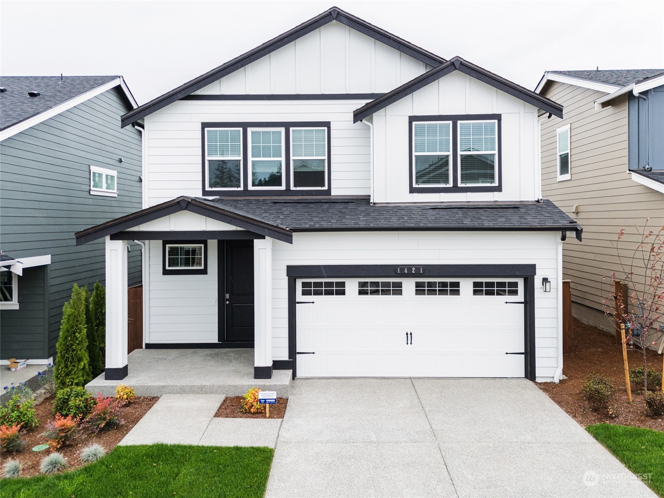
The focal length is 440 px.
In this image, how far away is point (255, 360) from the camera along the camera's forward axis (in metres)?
7.83

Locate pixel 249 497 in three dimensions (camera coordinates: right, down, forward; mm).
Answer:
(-856, 2581, 4535)

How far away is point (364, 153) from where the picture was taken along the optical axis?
9.71 m

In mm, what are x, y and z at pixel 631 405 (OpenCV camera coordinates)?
(4651, 2430, 6789)

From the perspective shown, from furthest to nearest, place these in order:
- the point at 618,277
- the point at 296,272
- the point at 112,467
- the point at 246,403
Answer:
the point at 618,277 > the point at 296,272 > the point at 246,403 > the point at 112,467

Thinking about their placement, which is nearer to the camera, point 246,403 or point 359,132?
point 246,403

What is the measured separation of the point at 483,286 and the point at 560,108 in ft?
12.7

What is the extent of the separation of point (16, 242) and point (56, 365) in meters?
2.89

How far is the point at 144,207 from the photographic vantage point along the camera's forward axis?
9.55m

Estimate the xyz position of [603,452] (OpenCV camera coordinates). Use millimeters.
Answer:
(3432, 2572, 5516)

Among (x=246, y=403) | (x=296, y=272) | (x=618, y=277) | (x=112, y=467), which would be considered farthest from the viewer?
(x=618, y=277)

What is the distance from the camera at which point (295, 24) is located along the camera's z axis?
10641mm

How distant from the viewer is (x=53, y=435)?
5801 millimetres

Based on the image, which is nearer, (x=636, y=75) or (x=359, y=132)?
(x=359, y=132)

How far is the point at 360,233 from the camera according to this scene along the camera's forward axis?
8219 millimetres

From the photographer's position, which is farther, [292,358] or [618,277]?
[618,277]

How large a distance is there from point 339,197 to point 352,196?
0.98ft

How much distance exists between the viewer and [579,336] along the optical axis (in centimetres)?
1088

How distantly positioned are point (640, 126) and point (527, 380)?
6.41 m

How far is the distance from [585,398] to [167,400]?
22.6 ft

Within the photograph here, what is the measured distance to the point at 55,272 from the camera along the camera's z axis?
991cm

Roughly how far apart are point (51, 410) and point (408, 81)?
9.35 metres

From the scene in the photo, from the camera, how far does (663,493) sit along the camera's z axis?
462 centimetres
